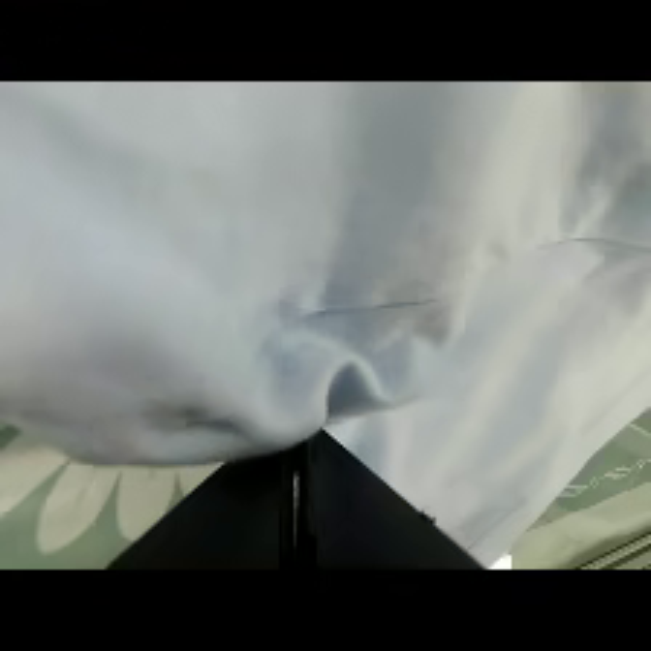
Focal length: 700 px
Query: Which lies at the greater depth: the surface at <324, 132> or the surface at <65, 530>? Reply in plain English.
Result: The surface at <65, 530> is farther.
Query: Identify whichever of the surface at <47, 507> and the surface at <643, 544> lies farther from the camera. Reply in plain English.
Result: The surface at <643, 544> is deeper.
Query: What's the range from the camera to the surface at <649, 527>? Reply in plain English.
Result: Somewhere near 36.7cm.
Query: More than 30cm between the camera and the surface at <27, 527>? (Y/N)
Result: N
